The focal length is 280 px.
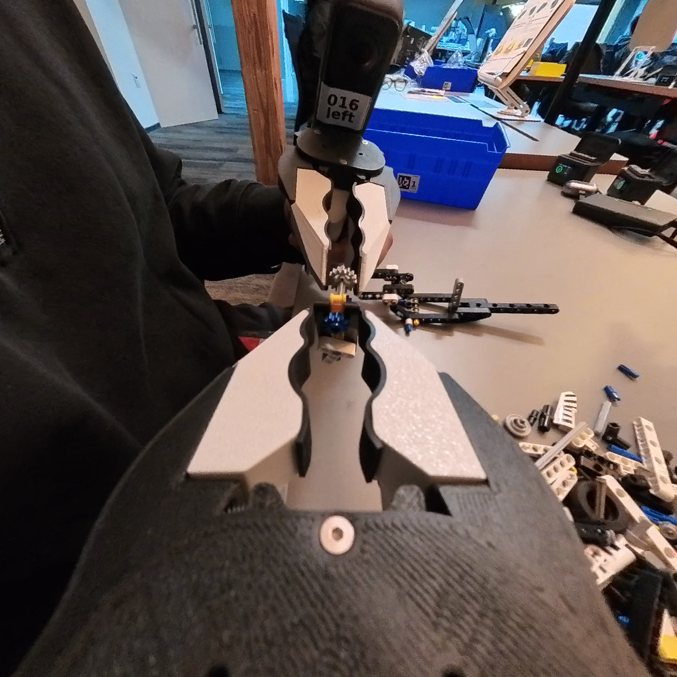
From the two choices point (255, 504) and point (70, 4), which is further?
point (70, 4)

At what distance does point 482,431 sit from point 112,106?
0.34m

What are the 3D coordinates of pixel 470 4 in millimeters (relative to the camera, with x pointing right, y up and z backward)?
(2026, 5120, -4357)

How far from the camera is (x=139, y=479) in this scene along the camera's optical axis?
0.06 m

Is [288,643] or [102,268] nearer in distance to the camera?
[288,643]

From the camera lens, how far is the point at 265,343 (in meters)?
0.11

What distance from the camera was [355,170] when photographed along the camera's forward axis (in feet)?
0.72

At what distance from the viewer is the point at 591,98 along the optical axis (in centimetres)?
217.5

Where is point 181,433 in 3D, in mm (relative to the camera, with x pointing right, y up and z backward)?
(-40, -24, -72)

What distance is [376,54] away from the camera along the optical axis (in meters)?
0.18

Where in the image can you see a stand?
[520, 47]

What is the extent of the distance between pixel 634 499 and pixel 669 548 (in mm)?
31

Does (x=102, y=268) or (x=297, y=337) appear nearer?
(x=297, y=337)

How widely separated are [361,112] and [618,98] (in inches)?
117.15

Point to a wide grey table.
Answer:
[513, 256]

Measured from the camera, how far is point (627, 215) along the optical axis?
0.47 meters

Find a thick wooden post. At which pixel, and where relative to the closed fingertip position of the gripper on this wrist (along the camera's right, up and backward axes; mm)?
[260, 87], offset (-414, 1314, -1353)

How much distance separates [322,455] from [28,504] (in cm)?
15.4

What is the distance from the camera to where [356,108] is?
21.9 cm

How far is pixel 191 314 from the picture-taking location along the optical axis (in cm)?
27.0
